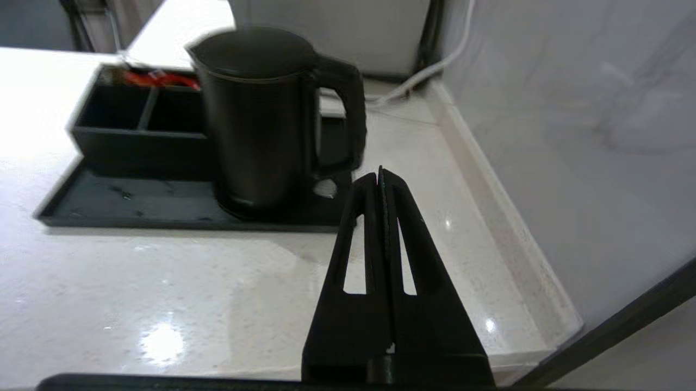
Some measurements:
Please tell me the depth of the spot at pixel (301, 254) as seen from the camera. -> 392 millimetres
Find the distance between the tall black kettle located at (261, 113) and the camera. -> 316 millimetres
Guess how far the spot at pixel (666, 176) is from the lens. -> 265 millimetres
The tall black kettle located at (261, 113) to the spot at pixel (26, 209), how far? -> 290 millimetres
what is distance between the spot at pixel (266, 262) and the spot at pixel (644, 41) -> 391 millimetres
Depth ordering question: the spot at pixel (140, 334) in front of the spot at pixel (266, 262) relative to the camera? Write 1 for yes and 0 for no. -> 1
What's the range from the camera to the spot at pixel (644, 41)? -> 279 millimetres
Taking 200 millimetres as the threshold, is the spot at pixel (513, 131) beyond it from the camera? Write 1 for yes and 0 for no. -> 1
